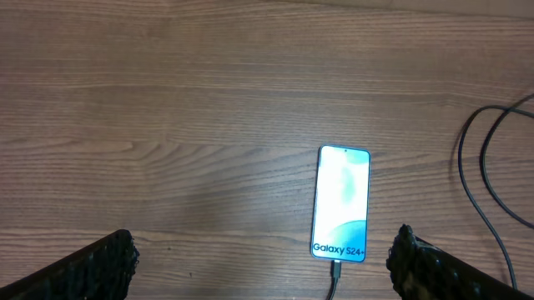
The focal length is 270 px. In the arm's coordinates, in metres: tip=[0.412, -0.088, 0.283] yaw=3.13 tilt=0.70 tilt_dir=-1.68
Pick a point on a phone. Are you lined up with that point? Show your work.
Phone: at (344, 169)
Spot straight below the gripper: (248, 224)
Gap right in the picture ≈ 0.136 m
Gap up in the picture ≈ 0.078 m
Picture right, in the arm's axes = (cos(yaw), sin(yaw)) = (cos(3.13), sin(3.13)) = (-1.000, 0.012)
Picture up, in the arm's axes = (-sin(yaw), cos(yaw)) = (-0.012, -1.000)
Move = gap right × picture right + gap up × picture up = 0.136 × (-1.000, 0.012) + 0.078 × (-0.012, -1.000) = (-0.137, -0.076) m
Goal = tip + move = (0.412, -0.088) + (-0.137, -0.076) = (0.275, -0.164) m
Distance to move = √((-0.137)² + (-0.076)²) = 0.157 m
Lined up (within 0.02 m)? 0.157 ≥ 0.02, so no
